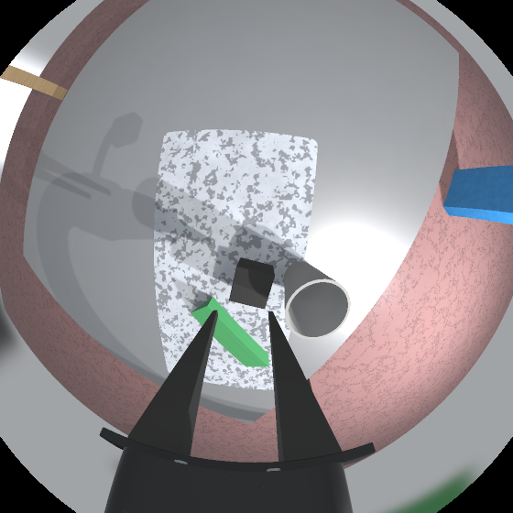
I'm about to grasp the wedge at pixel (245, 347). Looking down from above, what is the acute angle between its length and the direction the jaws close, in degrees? 52 deg
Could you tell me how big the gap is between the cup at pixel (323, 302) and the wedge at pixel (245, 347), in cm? 10 cm
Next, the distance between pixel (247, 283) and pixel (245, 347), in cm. 12 cm
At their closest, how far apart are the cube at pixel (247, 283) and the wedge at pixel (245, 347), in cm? 4 cm
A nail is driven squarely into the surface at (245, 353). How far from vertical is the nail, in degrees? 31 deg
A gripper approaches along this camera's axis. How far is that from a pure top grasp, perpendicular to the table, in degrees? 13 deg
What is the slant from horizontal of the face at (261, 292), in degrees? 0 deg
